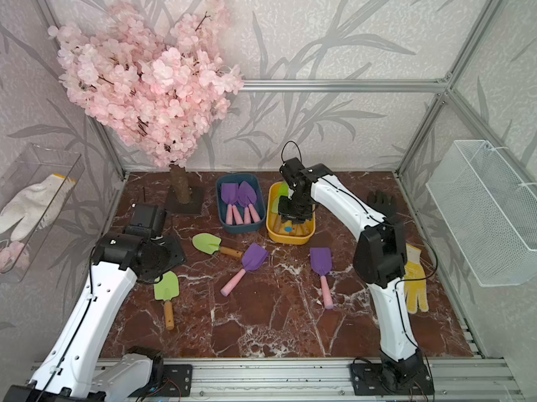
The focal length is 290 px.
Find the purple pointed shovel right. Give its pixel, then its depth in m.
(244, 192), 1.135 m
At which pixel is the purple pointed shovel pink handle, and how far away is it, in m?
(247, 194), 1.135 m
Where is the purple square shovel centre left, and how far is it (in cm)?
(239, 220), 104.1 cm
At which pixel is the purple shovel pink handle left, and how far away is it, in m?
(228, 192), 1.132 m
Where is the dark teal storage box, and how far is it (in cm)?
(255, 180), 111.6 cm
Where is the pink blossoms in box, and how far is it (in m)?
(16, 256), 0.569 m
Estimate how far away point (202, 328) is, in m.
0.836
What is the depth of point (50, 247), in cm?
85.3
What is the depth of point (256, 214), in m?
1.054
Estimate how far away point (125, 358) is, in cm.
62.4
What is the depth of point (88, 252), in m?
1.040
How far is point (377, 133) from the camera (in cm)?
114.4
